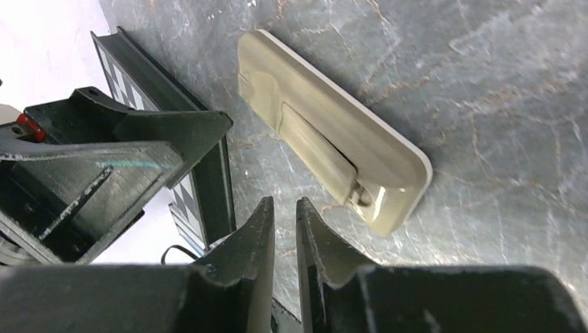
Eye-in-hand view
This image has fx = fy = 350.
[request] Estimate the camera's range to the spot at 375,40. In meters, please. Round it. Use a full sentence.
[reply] Seen from the camera, the spot at 375,40 lies at a depth of 0.14 meters.
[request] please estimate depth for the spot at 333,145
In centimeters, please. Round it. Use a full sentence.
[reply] The spot at 333,145 has a depth from the camera of 16 centimeters.
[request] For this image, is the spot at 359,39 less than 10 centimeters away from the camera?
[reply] no
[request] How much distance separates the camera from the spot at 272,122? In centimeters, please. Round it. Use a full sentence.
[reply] From the lens, the spot at 272,122 is about 19 centimeters away.
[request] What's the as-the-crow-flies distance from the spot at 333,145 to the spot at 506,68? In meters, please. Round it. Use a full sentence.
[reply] The actual distance between the spot at 333,145 and the spot at 506,68 is close to 0.07 meters.
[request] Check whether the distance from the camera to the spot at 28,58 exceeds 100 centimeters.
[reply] no
